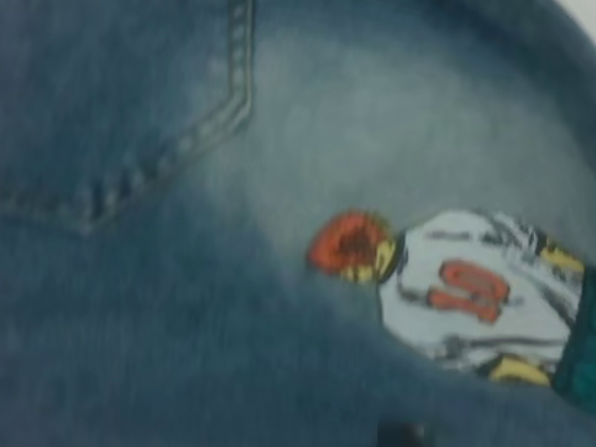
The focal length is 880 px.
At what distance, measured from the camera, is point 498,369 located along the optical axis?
26.3cm

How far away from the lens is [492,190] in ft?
0.92

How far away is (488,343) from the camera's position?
265 mm

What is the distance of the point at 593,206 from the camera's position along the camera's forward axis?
0.910ft
